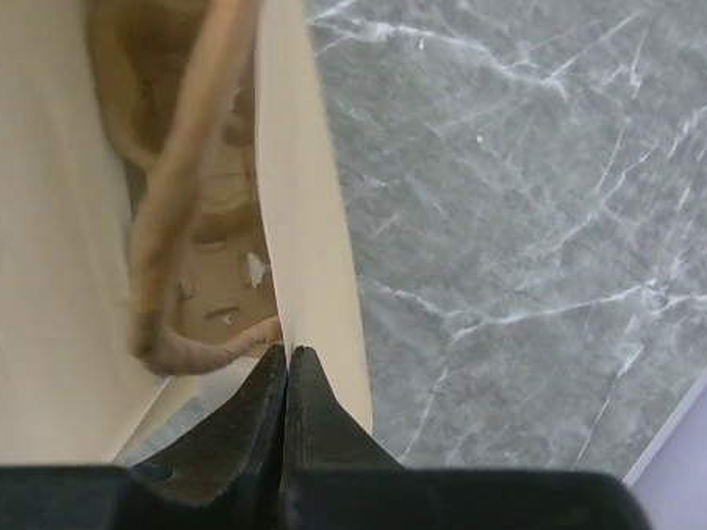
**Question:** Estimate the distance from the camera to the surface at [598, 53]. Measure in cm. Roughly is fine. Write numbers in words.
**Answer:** Forty-eight centimetres.

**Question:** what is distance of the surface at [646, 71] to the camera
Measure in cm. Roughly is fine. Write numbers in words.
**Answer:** Forty-nine centimetres.

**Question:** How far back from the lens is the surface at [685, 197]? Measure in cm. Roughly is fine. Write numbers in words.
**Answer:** Fifty centimetres.

